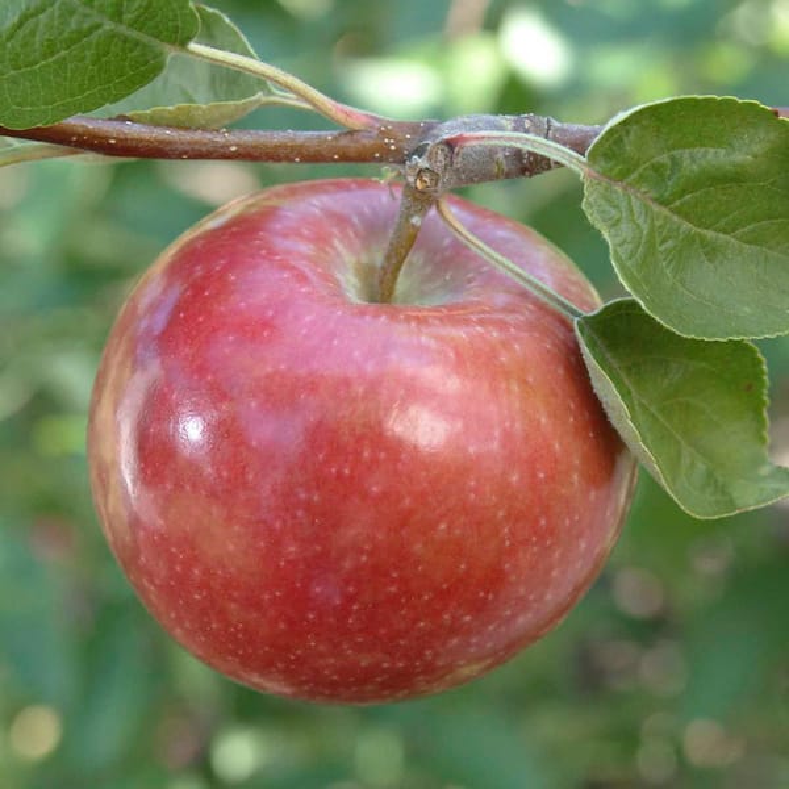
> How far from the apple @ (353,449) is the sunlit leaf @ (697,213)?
approximately 5.8 centimetres
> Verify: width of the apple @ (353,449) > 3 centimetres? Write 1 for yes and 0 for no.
1
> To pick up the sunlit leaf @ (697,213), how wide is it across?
approximately 3.4 centimetres
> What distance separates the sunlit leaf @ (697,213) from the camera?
approximately 28.1 centimetres
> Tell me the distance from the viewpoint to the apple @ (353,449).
approximately 28.2 centimetres
